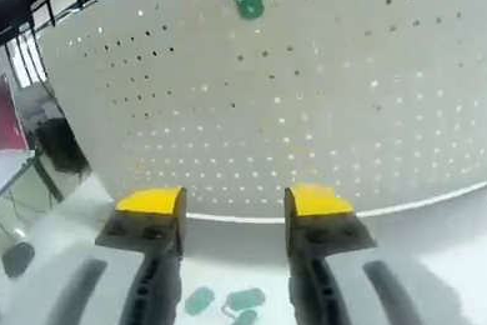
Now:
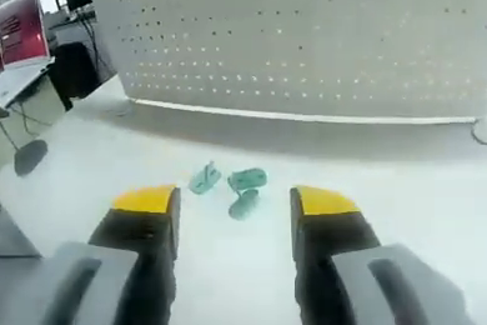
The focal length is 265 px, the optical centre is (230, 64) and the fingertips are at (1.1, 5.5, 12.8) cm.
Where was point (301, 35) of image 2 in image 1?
[292, 130]
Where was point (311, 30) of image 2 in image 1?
[299, 120]
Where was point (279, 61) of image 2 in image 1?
[269, 155]
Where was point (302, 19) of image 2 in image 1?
[289, 109]
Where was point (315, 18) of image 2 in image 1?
[302, 107]
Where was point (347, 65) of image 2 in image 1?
[343, 151]
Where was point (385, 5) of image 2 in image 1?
[376, 77]
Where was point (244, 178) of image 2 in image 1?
[240, 298]
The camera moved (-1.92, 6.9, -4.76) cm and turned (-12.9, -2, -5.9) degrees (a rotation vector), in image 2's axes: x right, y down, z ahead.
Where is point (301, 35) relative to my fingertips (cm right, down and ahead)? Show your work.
Same point in image 1: (292, 130)
Lens distortion: too large to triangulate
Estimated depth ≈ 34.4 cm
Right of the camera ≈ 9.5 cm
Down from the camera ≈ -3.9 cm
Offset = (right, down, depth) - fingertips = (9.5, -3.9, 34.4) - (1.1, 5.5, 12.8) = (8.4, -9.4, 21.6) cm
Between the fingers? no
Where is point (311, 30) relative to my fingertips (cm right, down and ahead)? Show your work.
Same point in image 1: (299, 120)
Lens distortion: too large to triangulate
Estimated depth ≈ 33.5 cm
Right of the camera ≈ 10.6 cm
Down from the camera ≈ -4.5 cm
Offset = (right, down, depth) - fingertips = (10.6, -4.5, 33.5) - (1.1, 5.5, 12.8) = (9.5, -10.0, 20.7) cm
Between the fingers? no
